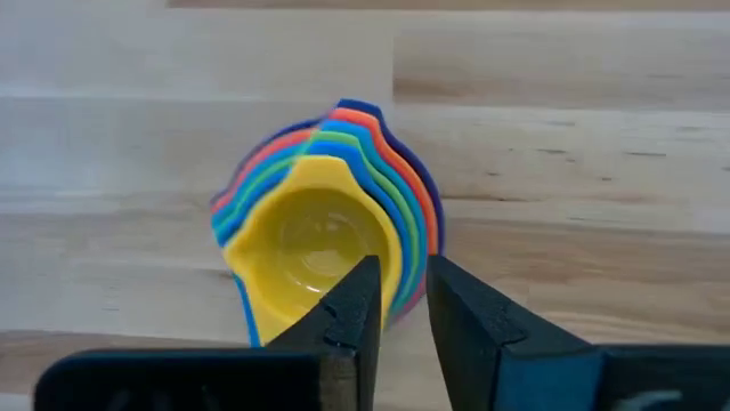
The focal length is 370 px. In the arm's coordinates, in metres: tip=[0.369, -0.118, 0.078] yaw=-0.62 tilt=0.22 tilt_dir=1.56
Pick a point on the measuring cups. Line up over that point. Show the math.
Measuring cups: pixel (325, 230)
Spot straight below the gripper: (410, 250)
Offset right in the image ≈ -0.031 m
Offset up in the image ≈ 0.005 m
Image right, in the arm's axes = (cos(yaw), sin(yaw)) = (cos(-0.62), sin(-0.62)) = (0.814, -0.581)
Image up, in the arm's axes = (-sin(yaw), cos(yaw)) = (0.581, 0.814)
Move = offset right × image right + offset up × image up = -0.031 × (0.814, -0.581) + 0.005 × (0.581, 0.814) = (-0.022, 0.022) m
Goal = tip + move = (0.369, -0.118) + (-0.022, 0.022) = (0.347, -0.096) m
Distance to move = √((-0.022)² + 0.022²) = 0.031 m
Already lined up (within 0.02 m)? 0.031 ≥ 0.02, so no
